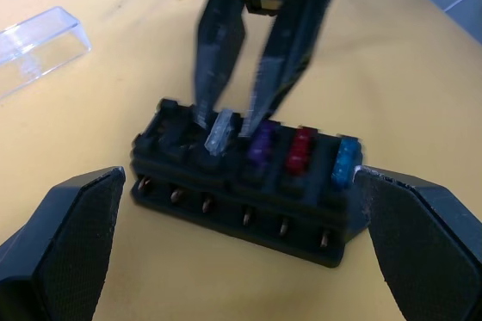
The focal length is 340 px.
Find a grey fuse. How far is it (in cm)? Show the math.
Position in the image: (219, 132)
Endpoints: (211, 154), (232, 110)
Size in the image = √((232 - 211)² + (154 - 110)²) = 49 px
Physical size ≈ 2.0 cm
Depth = focal length × physical size / size in the image = 340 × 2.0 / 49 = 13.9 cm
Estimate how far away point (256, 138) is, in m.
0.133
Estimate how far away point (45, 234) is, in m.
0.063
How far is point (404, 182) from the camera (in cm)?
7.8
